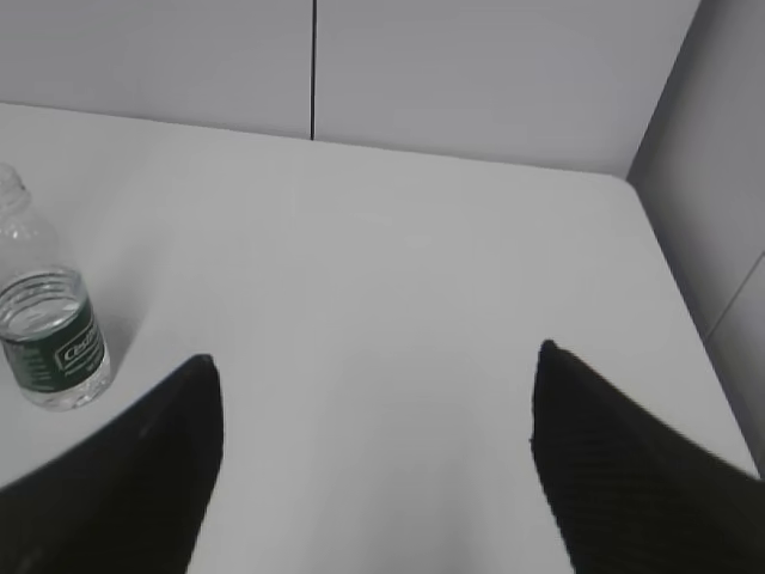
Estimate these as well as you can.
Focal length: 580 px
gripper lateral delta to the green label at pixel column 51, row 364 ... left by 202 mm
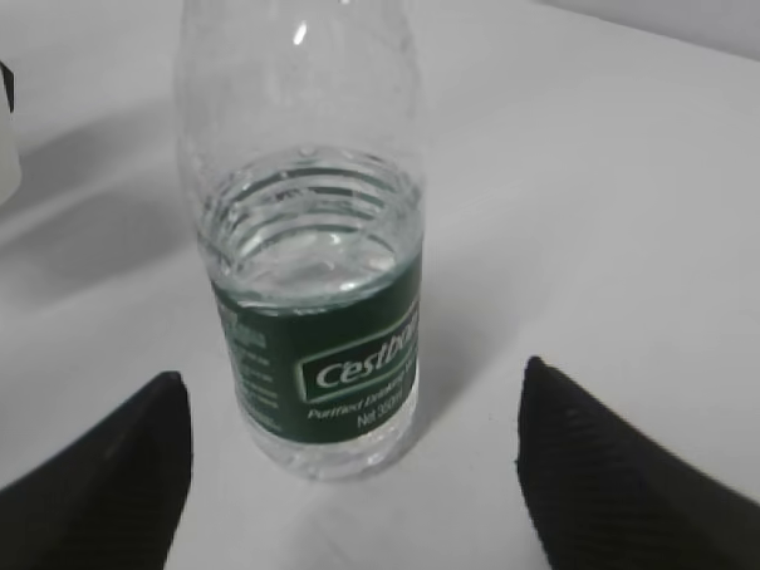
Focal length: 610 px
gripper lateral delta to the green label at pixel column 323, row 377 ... left by 7 mm
